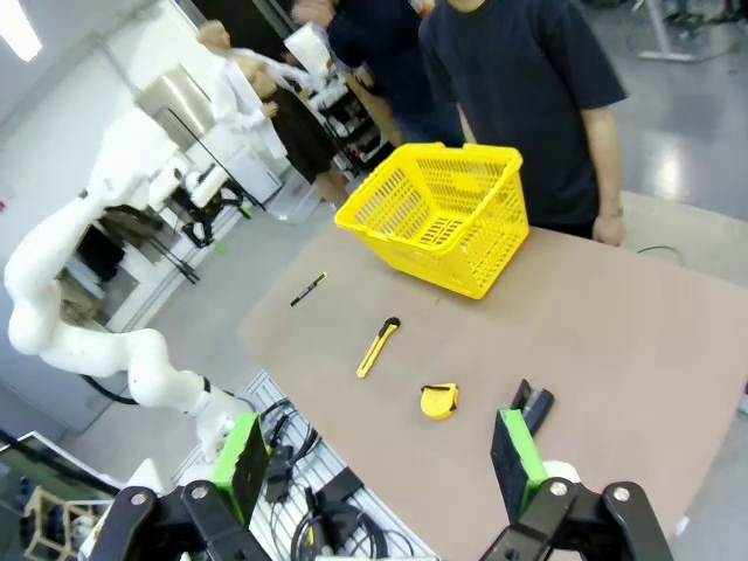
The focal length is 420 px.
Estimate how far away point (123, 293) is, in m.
3.996
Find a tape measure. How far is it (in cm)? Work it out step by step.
Pixel: (441, 401)
Edges: (439, 383), (439, 420)
Apparent size = 420 - 383 = 37 px
Actual size ≈ 6.2 cm
Depth = focal length * actual size / apparent size = 420 * 6.2 / 37 = 70.4 cm
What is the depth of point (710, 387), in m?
0.448
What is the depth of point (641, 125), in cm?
206.7
